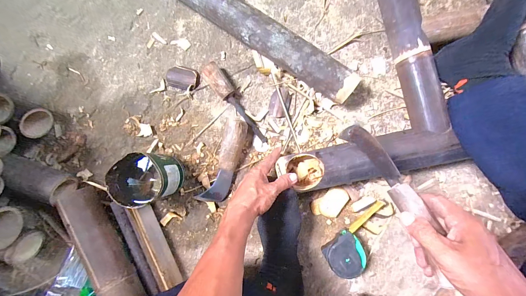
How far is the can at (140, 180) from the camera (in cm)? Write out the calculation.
Edge pixels: (104, 179), (184, 179)
Actual size ≈ 16.2 cm
Apparent size = 184 - 104 = 80 px
Focal length ≈ 240 px
Depth = focal length × actual size / apparent size = 240 × 16.2 / 80 = 48.6 cm
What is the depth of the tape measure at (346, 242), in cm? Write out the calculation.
Edge pixels: (323, 255), (385, 203)
Actual size ≈ 17.0 cm
Apparent size = √((385 - 323)² + (255 - 203)²) = 81 px
Depth = focal length × actual size / apparent size = 240 × 17.0 / 81 = 50.4 cm
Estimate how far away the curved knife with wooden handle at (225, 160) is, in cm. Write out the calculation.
Edge pixels: (243, 121), (209, 201)
Actual size ≈ 19.3 cm
Apparent size = √((243 - 209)² + (201 - 121)²) = 87 px
Depth = focal length × actual size / apparent size = 240 × 19.3 / 87 = 53.2 cm
